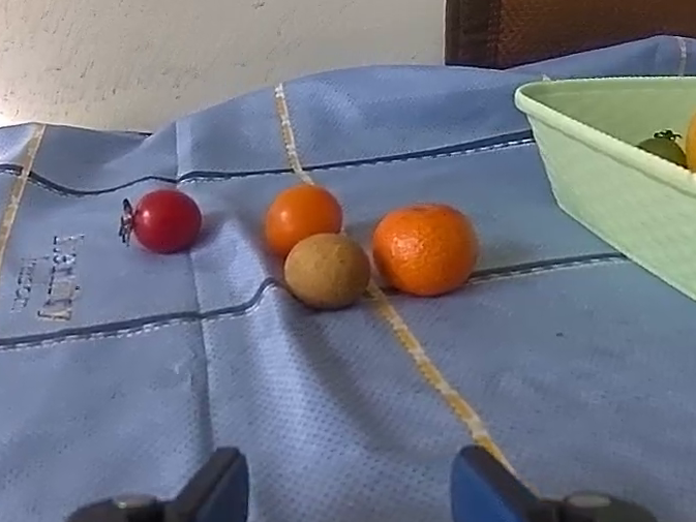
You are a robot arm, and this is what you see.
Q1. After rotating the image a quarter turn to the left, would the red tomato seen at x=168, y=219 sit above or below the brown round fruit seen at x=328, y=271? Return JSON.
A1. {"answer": "below"}

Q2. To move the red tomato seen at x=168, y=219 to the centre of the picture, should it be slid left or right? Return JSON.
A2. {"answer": "right"}

